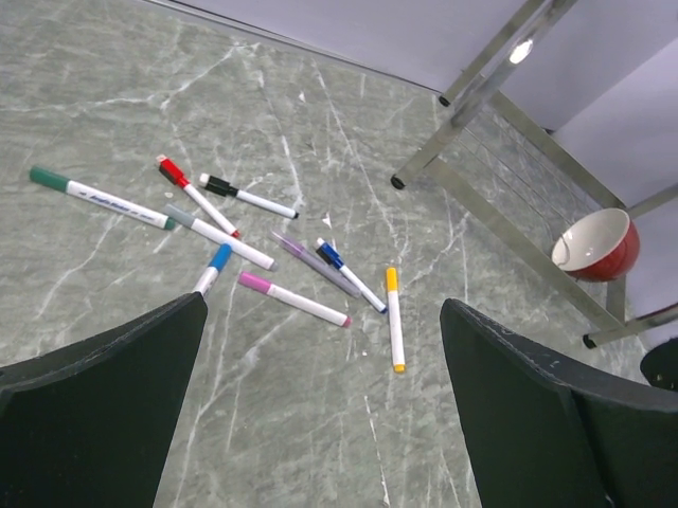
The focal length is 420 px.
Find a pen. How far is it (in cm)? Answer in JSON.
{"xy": [167, 168], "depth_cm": 41.1}
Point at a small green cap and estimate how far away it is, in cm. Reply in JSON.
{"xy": [38, 175], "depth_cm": 35.4}
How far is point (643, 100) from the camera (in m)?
0.787
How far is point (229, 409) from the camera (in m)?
0.350
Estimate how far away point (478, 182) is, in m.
0.681
